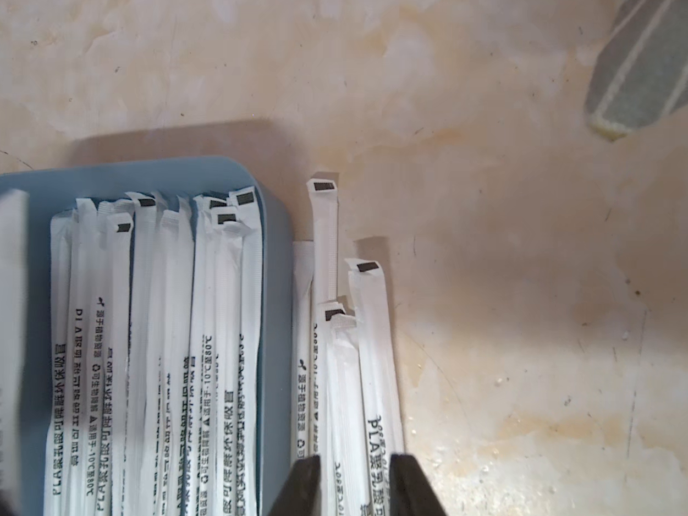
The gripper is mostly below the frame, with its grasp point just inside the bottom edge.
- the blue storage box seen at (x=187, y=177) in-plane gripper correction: Left 0.08 m, up 0.05 m
